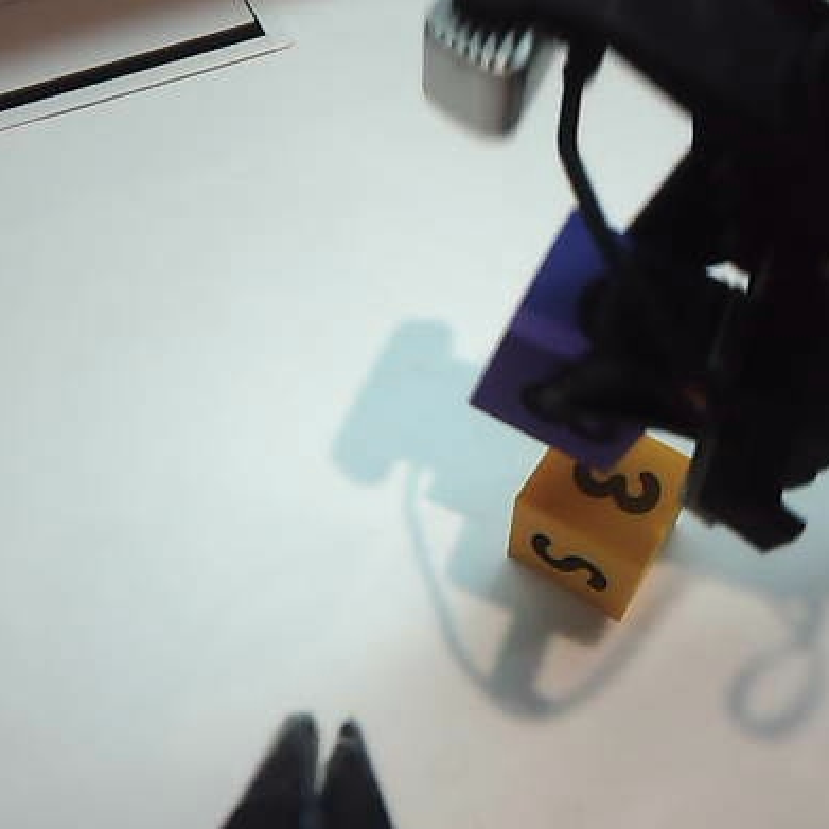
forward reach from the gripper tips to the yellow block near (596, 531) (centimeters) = 20.4
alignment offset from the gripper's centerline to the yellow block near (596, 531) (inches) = right 2.7, down 5.2
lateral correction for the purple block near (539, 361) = right
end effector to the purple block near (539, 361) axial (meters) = 0.180
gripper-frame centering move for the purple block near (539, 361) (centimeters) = right 4.2, down 5.2
